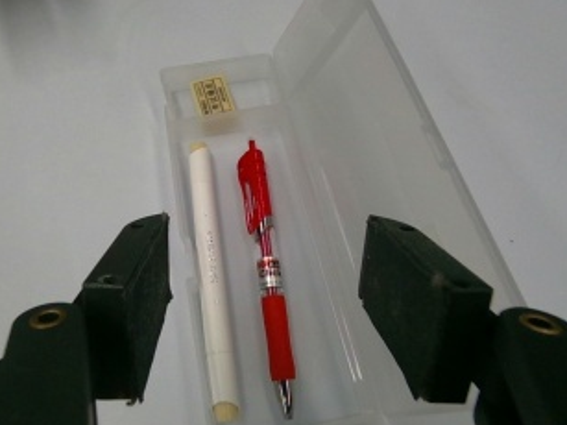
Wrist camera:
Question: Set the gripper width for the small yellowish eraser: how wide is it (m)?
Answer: 0.022

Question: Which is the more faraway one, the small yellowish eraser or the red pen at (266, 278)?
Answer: small yellowish eraser

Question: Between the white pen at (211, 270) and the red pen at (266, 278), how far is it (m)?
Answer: 0.029

